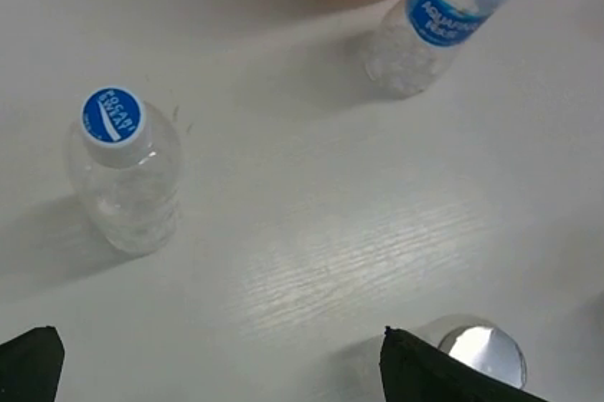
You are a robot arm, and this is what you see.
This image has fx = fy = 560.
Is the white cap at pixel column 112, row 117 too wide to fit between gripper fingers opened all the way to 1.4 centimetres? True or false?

true

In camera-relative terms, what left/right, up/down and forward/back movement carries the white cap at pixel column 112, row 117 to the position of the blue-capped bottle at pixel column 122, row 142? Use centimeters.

right by 0.4, down by 1.1, back by 0.0

